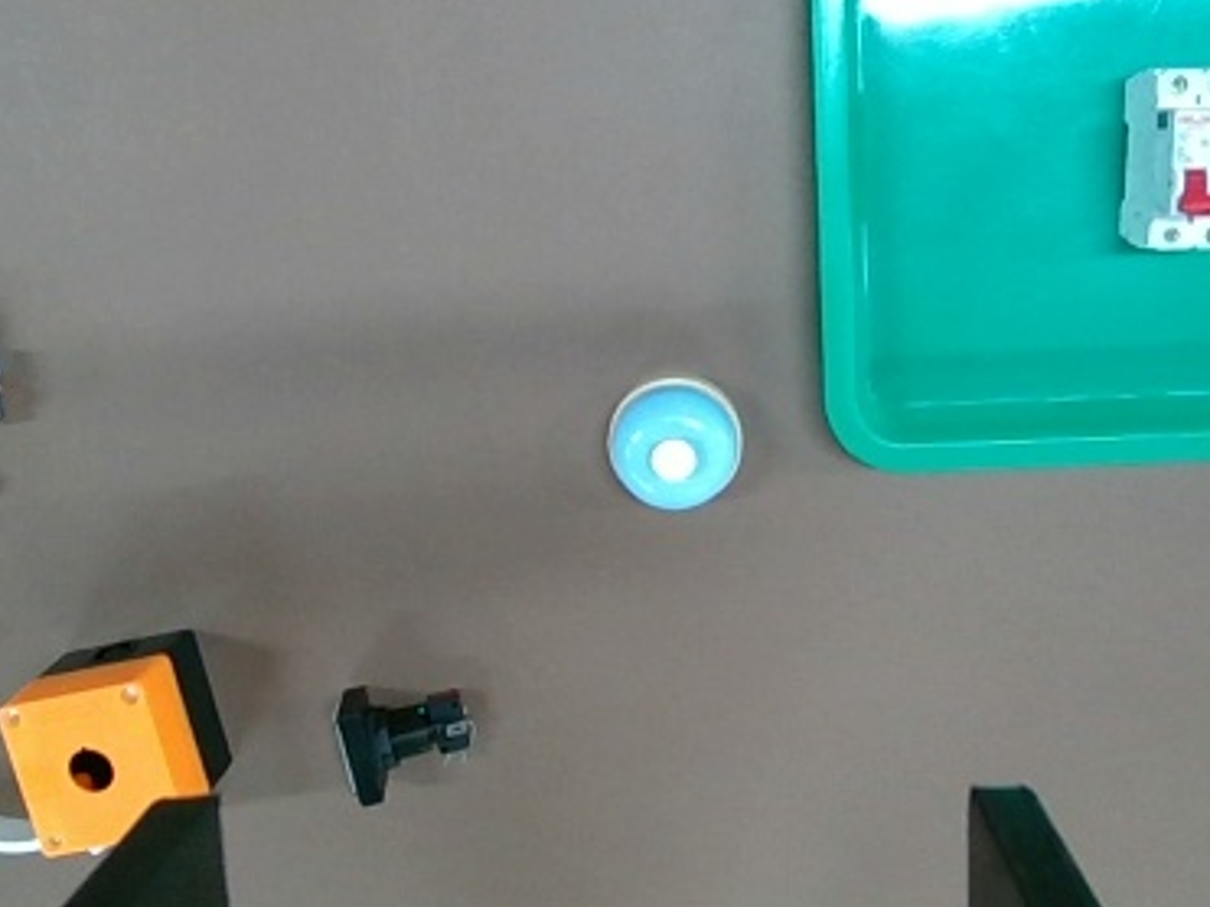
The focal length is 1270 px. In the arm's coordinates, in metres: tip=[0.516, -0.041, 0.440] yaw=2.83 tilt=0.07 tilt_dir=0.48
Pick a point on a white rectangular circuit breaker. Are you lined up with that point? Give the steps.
White rectangular circuit breaker: pixel (1188, 184)
Spot straight below the gripper: (695, 322)
Offset right in the picture ≈ 0.207 m
Offset up in the picture ≈ 0.067 m
Picture right, in the arm's axes = (cos(yaw), sin(yaw)) = (cos(2.83), sin(2.83)) = (-0.952, 0.307)
Picture up, in the arm's axes = (-sin(yaw), cos(yaw)) = (-0.307, -0.952)
Move = offset right × picture right + offset up × picture up = 0.207 × (-0.952, 0.307) + 0.067 × (-0.307, -0.952) = (-0.218, 0.000) m
Target = tip + move = (0.516, -0.041) + (-0.218, 0.000) = (0.298, -0.041) m
Length of the move = √((-0.218)² + 0.000²) = 0.218 m
Lined up (within 0.02 m)? 0.218 ≥ 0.02, so no
